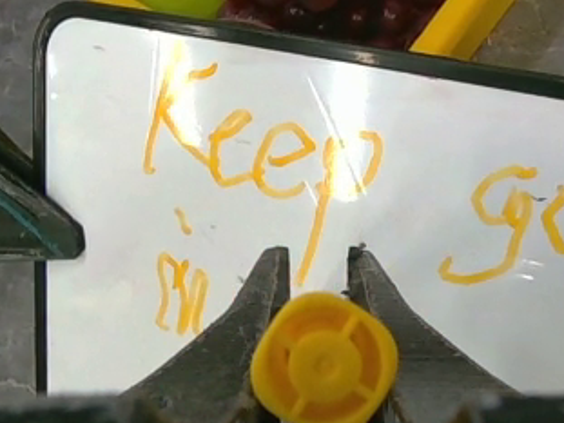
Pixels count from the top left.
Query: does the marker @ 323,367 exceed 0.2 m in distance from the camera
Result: No
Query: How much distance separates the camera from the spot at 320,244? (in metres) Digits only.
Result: 0.221
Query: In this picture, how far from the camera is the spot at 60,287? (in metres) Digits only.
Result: 0.280
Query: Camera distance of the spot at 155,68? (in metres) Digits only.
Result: 0.234
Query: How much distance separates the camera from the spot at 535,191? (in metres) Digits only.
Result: 0.185
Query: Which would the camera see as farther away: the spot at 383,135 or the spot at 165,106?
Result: spot at 165,106
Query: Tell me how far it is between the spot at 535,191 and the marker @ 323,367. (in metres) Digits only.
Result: 0.125
